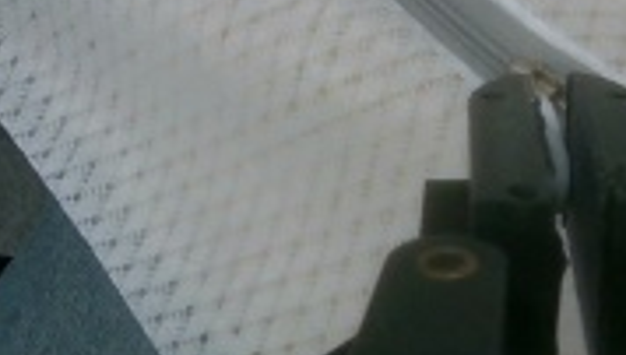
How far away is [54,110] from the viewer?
0.656 feet

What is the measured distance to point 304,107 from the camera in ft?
0.580

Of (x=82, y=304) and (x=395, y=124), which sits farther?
(x=82, y=304)

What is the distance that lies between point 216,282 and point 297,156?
0.033 metres

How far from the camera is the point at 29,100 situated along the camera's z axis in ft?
0.664

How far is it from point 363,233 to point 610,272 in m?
0.096

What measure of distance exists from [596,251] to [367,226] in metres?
0.092

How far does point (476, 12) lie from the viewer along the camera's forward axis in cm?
16.0

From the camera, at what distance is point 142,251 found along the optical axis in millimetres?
187

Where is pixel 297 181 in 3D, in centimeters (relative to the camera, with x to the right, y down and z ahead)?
(-0.3, 0.1, 17.6)

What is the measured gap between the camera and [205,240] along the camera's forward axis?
0.600ft

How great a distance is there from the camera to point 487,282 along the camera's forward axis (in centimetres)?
6.7

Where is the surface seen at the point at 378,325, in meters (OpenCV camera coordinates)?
(0.006, 0.012, 0.064)

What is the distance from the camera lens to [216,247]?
0.182 meters

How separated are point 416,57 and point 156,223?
0.231 feet

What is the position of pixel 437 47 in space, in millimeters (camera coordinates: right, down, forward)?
(27, -28, 163)

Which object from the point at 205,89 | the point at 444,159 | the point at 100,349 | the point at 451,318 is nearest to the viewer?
the point at 451,318

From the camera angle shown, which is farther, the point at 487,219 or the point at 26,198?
the point at 26,198

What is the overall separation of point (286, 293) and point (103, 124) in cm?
6.2

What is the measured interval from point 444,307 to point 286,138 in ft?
0.380

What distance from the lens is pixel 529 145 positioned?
0.281 ft

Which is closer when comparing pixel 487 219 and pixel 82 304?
pixel 487 219

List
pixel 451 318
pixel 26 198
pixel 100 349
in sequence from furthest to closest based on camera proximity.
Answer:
pixel 26 198
pixel 100 349
pixel 451 318
